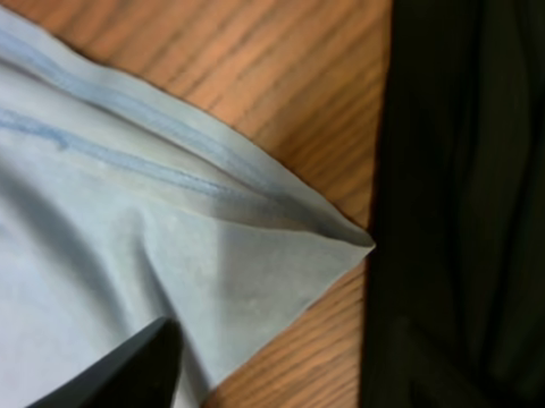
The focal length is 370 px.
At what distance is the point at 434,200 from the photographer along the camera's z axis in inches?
6.06

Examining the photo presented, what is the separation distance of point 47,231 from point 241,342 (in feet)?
0.345

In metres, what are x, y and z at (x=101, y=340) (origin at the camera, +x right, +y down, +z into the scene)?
(-0.085, 0.068, 0.186)

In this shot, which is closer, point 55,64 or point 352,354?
point 55,64

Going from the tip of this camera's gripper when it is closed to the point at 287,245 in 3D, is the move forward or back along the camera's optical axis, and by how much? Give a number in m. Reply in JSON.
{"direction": "forward", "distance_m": 0.071}

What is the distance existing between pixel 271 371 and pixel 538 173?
15.2cm

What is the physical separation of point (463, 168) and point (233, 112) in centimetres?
9.8

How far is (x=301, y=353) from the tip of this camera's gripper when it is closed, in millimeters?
97

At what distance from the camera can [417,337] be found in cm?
8.0

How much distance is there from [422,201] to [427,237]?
1.7cm

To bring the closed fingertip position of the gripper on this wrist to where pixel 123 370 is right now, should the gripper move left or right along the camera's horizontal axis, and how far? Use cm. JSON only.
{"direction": "left", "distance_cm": 3.0}

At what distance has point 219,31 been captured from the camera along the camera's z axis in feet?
0.478

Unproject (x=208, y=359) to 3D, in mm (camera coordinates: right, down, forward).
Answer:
(-32, 78, 186)

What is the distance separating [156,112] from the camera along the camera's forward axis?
0.155m

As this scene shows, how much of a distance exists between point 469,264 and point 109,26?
18.0cm

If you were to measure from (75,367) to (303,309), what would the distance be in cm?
12.2

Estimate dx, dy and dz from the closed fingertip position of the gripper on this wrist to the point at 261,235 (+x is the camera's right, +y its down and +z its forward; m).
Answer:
(-0.008, -0.021, 0.071)

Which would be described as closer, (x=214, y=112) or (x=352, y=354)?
(x=214, y=112)

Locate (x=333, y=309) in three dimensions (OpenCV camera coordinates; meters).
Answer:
(0.029, 0.051, 0.175)

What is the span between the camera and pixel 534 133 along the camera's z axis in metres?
0.142

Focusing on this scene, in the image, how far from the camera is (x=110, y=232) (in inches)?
6.71

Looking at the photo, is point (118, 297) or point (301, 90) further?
point (118, 297)

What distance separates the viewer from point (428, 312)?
6.55 inches

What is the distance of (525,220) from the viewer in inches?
5.91

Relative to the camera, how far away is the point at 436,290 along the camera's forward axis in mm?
164
